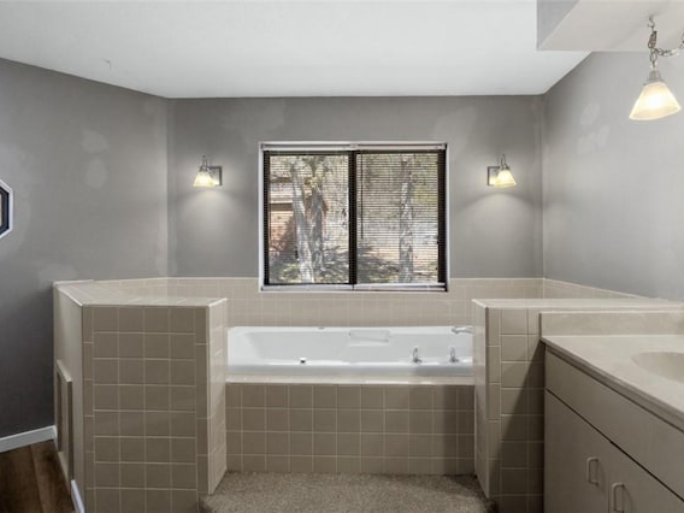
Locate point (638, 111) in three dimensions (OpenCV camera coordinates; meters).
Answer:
(1.09, -0.53, 1.46)

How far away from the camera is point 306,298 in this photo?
10.4 feet

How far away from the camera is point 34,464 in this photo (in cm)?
235

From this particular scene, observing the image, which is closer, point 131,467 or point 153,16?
point 131,467

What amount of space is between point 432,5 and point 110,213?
2.50m

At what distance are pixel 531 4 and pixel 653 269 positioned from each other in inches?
55.6

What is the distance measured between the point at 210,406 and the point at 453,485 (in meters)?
1.10

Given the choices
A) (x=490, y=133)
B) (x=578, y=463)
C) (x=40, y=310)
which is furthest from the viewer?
(x=490, y=133)

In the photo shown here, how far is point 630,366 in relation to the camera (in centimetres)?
121

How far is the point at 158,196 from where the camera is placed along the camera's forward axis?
3184 mm

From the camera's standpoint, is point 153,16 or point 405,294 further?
point 405,294

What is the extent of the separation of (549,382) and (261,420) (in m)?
1.25

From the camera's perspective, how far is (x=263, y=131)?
3168 mm

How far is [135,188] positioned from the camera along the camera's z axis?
306cm

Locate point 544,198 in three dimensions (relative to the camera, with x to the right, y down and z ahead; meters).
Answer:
(1.57, -0.45, 3.10)

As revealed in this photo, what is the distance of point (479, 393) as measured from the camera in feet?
5.74

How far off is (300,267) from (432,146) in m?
1.44

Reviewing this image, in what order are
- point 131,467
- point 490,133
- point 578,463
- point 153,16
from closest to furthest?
point 578,463 < point 131,467 < point 153,16 < point 490,133

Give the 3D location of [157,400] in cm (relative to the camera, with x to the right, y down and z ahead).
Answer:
(-77, 60, 170)

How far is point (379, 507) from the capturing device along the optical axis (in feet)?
5.38

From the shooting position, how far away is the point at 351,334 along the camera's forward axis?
2.98 m

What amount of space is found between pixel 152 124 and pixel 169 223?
76 cm

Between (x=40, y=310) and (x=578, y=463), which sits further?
(x=40, y=310)
